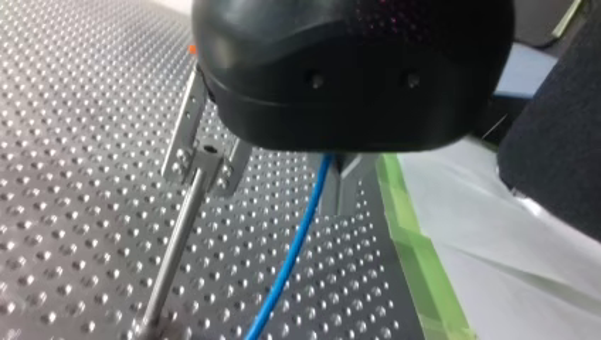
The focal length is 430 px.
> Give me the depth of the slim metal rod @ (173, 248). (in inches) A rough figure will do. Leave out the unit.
8
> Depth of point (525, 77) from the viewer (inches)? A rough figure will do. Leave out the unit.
35
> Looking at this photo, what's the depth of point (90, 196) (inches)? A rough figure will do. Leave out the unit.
12
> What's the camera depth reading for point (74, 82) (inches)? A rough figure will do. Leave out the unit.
17
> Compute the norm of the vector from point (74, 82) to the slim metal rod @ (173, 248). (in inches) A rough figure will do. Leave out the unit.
12
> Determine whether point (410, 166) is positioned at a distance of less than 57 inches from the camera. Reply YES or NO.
YES
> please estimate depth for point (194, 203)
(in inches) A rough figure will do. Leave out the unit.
8
